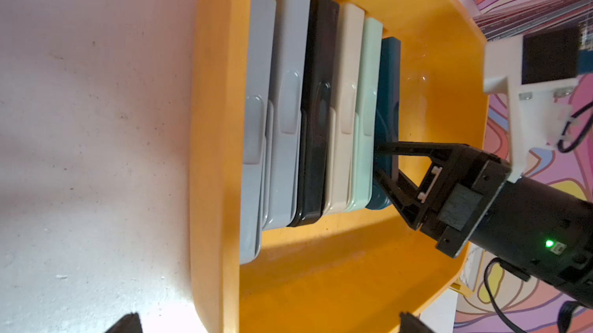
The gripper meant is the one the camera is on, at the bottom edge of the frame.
**Question for the scene: gripper goes 40 centimeters ahead in its facing direction — is the teal pliers at (390, 83) still beyond it?**
No

**Can you see if the teal pliers at (390, 83) is left of the fingertips?**
No

**In the wrist camera, up or down from the end effector centerline, how far is the teal pliers at (390, 83)? Roughly is fine.**
5 centimeters up

